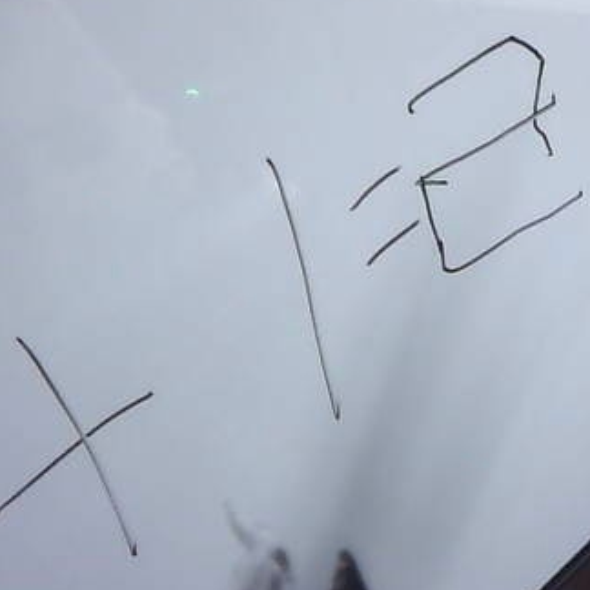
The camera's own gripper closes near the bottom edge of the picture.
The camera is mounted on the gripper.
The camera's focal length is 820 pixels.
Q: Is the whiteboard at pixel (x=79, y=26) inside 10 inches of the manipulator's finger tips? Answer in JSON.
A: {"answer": true}
